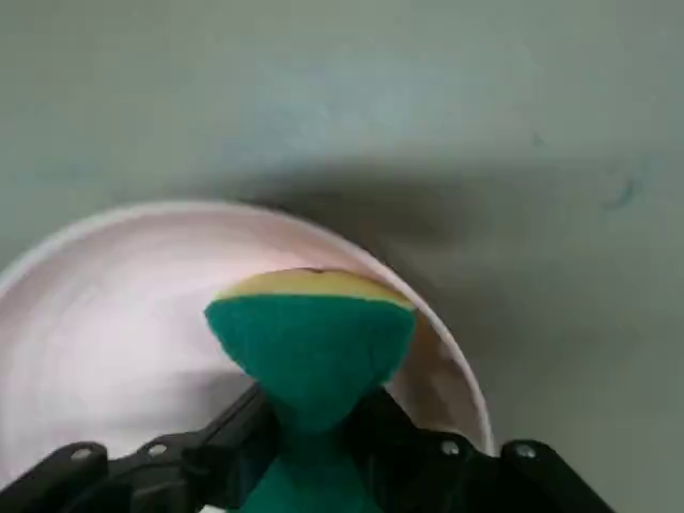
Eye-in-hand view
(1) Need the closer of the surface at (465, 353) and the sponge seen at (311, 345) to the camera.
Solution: sponge seen at (311, 345)
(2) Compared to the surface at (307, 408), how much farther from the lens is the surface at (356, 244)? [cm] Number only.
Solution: 2.8
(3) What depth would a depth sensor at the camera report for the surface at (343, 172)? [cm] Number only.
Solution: 14.5
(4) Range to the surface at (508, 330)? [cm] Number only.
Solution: 15.5
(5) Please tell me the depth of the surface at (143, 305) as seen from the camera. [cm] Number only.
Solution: 15.7
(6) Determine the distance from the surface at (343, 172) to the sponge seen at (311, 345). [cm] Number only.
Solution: 6.1
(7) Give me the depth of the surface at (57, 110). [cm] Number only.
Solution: 14.6
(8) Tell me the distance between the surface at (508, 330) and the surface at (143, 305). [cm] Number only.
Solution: 13.8
